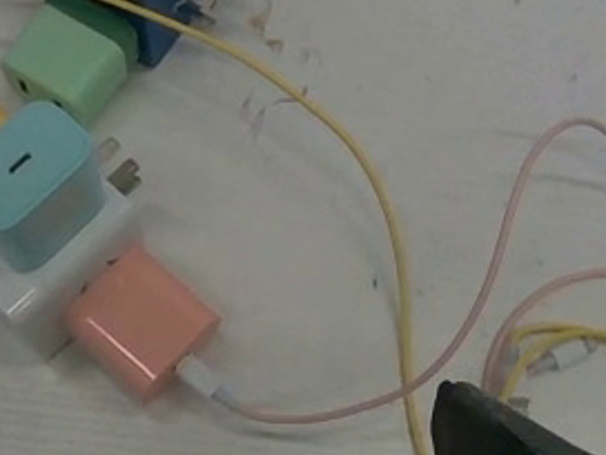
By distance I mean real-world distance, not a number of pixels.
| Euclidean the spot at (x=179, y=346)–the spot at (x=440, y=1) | 21.0 cm. |
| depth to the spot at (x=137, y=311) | 30.7 cm. |
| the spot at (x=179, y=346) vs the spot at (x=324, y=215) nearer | The spot at (x=179, y=346). |
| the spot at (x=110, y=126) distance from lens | 37.2 cm. |
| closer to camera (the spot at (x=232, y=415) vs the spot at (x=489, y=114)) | The spot at (x=232, y=415). |
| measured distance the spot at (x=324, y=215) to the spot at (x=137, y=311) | 9.6 cm. |
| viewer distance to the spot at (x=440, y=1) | 41.0 cm. |
